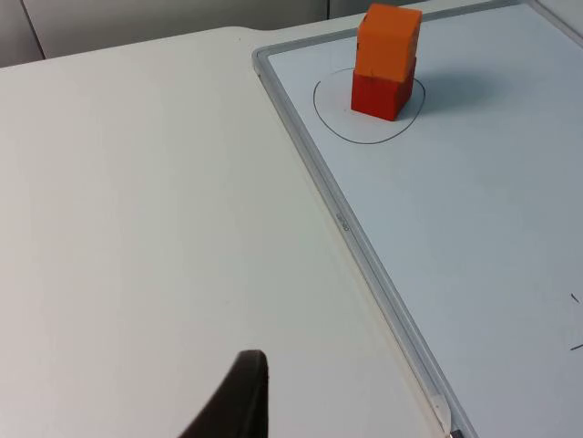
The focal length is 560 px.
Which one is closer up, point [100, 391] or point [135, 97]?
Point [100, 391] is nearer.
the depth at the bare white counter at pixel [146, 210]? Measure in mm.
I'd estimate 528 mm.
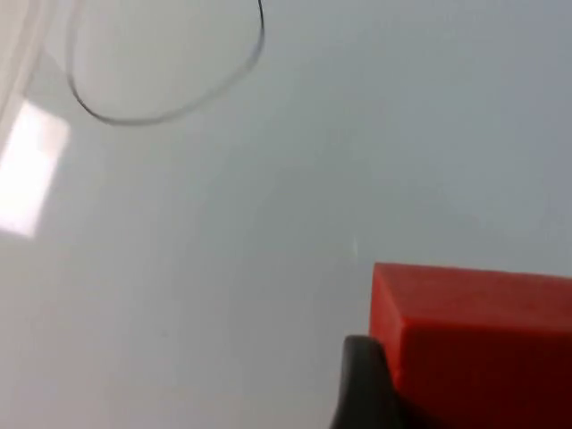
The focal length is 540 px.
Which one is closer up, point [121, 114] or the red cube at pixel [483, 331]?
The red cube at pixel [483, 331] is nearer.
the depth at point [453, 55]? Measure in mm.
I'd estimate 342 mm.
